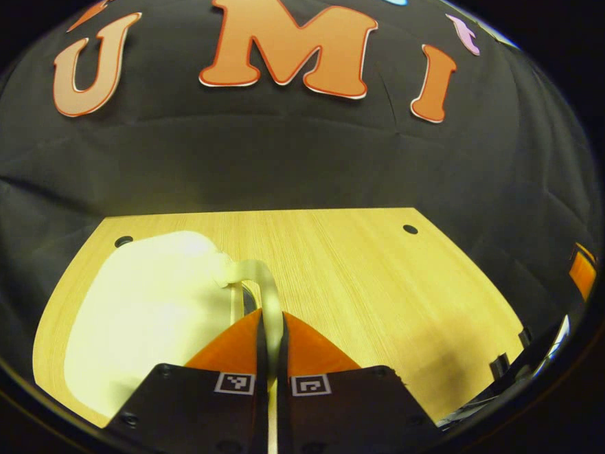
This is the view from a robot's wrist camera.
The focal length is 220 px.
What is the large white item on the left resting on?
The wooden table.
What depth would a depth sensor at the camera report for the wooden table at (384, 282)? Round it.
44 cm.
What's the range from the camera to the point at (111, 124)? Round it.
28 cm.
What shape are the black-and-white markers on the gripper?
The markers are square.
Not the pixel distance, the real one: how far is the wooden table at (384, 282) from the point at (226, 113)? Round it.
53 cm.
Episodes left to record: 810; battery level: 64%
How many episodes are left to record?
There are 810 episodes left to record.
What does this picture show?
A wide-angle view from a gripper with orange fingers holding a pale strip over a light wooden table, with a white item on the table and a black cloth with large letters behind it.
